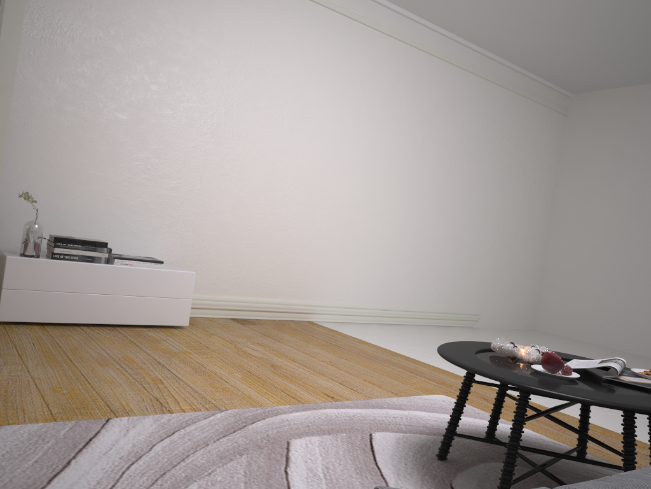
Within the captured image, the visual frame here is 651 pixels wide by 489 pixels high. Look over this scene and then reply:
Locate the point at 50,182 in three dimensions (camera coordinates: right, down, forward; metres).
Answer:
(-2.09, -0.44, 3.96)

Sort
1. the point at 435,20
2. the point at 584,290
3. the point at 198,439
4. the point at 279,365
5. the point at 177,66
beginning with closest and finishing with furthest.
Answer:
the point at 198,439 → the point at 279,365 → the point at 177,66 → the point at 435,20 → the point at 584,290

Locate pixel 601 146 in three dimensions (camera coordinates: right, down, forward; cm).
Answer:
(323, -126, 717)

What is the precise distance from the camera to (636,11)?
198 inches

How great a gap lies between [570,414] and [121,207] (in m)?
3.42

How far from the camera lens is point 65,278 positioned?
3.60 meters

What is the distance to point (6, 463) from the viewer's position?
166 cm

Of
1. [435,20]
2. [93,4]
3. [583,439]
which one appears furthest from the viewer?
[435,20]

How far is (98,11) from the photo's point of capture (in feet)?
13.3

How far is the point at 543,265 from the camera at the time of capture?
7.61 meters

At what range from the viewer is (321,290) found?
17.9ft

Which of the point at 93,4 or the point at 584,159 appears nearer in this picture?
the point at 93,4

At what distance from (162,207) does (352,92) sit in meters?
2.16

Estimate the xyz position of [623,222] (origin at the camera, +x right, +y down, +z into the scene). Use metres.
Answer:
(3.34, -0.27, 6.84)

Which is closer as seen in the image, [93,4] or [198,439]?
[198,439]

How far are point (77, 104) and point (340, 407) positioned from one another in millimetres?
2923

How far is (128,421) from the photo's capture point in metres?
2.12

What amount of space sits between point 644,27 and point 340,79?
2.91m

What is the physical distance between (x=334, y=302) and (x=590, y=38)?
373 cm

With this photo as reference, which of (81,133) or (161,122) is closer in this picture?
(81,133)

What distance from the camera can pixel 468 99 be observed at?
6433 mm

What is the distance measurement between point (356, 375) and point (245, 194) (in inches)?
82.8

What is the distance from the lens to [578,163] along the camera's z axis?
24.3 ft
